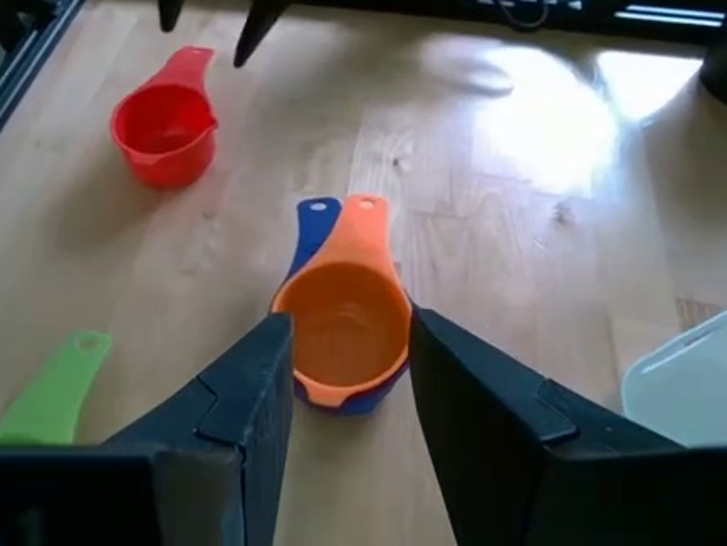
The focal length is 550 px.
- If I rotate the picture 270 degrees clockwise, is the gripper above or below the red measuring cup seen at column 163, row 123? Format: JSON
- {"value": "above"}
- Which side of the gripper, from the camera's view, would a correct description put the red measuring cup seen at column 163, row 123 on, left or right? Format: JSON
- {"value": "left"}
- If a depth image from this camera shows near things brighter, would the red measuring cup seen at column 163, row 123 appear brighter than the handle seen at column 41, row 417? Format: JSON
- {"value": "no"}
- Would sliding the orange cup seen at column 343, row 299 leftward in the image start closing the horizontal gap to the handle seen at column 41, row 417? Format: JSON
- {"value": "yes"}
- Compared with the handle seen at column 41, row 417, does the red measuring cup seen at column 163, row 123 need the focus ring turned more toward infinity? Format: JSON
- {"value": "yes"}
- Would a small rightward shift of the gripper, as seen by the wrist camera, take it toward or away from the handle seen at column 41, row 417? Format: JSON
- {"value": "away from"}
